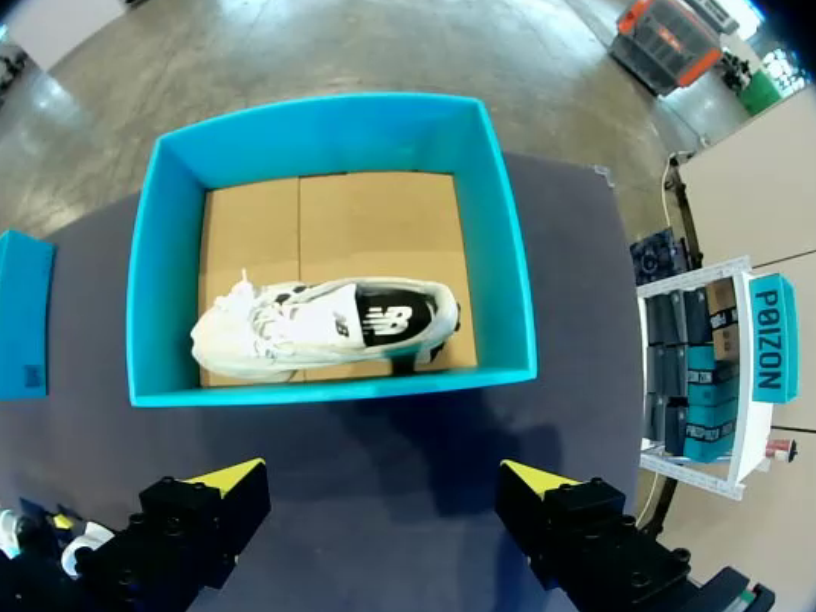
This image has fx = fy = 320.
I need the width of the white tongue at pixel <327, 321>. Use centimeters. Answer in JSON.
Answer:
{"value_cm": 4.4}
Work out how far the shoe at pixel <266, 333> is from the camera's viewpoint. Use centimeters. Answer in JSON.
Answer:
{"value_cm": 28.7}
